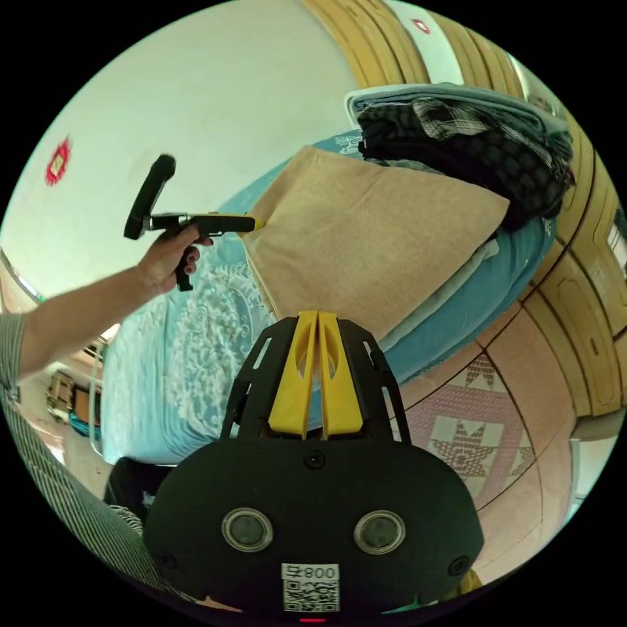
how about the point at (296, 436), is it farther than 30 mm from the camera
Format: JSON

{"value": true}

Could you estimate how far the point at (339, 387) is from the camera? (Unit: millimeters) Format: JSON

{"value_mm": 73}

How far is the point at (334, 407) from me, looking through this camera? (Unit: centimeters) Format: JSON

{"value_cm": 6.7}

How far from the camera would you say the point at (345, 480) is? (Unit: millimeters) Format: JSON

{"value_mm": 40}

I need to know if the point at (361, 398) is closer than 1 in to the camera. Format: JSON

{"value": false}

